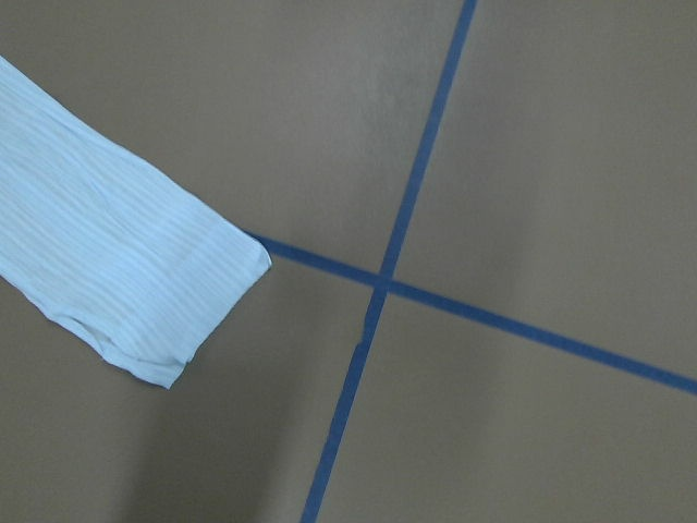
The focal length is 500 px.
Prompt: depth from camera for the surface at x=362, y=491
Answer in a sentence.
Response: I'd estimate 33.6 cm.

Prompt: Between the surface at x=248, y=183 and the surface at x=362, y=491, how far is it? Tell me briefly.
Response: Around 22.7 cm.

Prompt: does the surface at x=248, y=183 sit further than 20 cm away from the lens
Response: Yes.

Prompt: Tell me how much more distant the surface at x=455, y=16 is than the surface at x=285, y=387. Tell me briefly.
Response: Just about 5.5 cm.

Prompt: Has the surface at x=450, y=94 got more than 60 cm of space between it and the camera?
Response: No.

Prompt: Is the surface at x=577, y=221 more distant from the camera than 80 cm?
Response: No.

